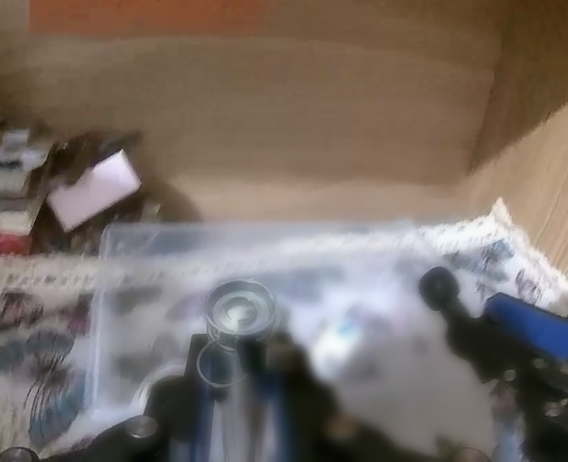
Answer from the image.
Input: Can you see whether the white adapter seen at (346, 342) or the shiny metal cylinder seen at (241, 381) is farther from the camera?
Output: the white adapter
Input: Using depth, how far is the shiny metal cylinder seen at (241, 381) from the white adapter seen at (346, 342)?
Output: about 184 millimeters
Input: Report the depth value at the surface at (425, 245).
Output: about 459 millimeters
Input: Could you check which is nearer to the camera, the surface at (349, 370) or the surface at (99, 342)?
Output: the surface at (99, 342)
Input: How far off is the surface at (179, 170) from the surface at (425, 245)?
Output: about 280 millimeters
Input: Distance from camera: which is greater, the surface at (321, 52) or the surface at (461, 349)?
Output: the surface at (321, 52)
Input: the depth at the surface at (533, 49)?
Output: about 402 millimeters
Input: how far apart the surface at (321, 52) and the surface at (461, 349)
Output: about 318 millimeters
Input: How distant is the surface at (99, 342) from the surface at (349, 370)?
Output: about 186 millimeters
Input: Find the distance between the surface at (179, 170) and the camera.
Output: about 405 millimeters
